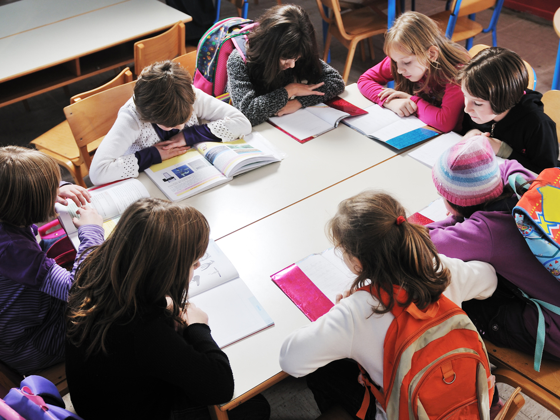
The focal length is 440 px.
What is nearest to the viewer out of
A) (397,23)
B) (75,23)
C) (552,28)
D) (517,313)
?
(517,313)

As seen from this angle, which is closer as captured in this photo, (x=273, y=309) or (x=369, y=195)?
(x=369, y=195)

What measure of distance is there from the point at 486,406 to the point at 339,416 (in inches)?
14.2

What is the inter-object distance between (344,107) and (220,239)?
1.00 metres

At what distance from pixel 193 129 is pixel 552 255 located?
1376 mm

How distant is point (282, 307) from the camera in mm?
1234

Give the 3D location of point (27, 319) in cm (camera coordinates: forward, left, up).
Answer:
(127, 74, -32)

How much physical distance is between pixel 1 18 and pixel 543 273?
11.7 feet

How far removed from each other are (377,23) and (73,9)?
2.23 meters

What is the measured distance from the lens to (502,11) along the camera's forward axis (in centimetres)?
475

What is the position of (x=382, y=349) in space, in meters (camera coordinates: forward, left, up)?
(0.99, -0.23, -0.31)

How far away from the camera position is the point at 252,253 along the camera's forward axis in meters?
1.40

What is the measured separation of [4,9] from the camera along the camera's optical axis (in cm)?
315

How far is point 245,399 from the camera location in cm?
105

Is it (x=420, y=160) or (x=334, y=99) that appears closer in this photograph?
(x=420, y=160)

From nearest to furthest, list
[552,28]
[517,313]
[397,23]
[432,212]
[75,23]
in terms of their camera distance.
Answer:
[517,313]
[432,212]
[397,23]
[75,23]
[552,28]

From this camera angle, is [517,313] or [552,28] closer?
[517,313]

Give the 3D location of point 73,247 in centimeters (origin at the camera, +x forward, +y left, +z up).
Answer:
(143, 68, -12)

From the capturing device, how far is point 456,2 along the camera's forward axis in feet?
9.76

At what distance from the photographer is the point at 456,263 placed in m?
1.15

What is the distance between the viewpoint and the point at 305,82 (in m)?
2.16

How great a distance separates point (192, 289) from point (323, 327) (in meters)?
0.44

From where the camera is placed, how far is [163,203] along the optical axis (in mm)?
987
